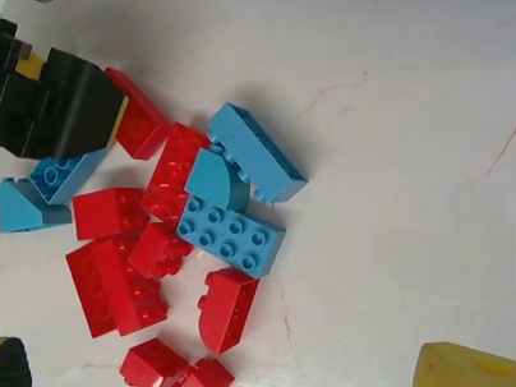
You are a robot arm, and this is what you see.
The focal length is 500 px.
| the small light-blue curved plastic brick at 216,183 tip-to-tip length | 1.6 in |
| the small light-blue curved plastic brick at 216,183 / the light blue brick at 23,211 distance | 6.4 in |
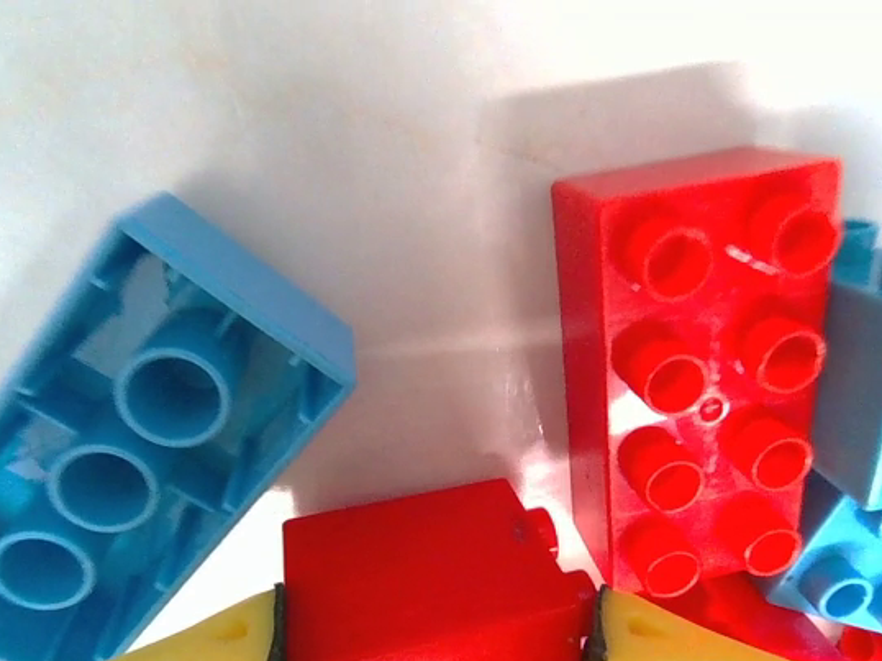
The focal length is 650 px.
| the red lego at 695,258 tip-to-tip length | 2.5 in |
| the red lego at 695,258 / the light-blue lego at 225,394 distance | 2.4 in |
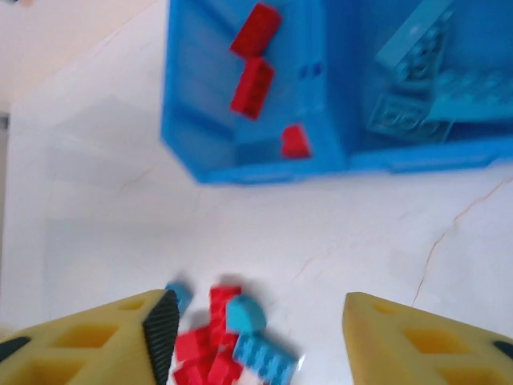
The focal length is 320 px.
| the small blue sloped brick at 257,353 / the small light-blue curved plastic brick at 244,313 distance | 1.7 in |
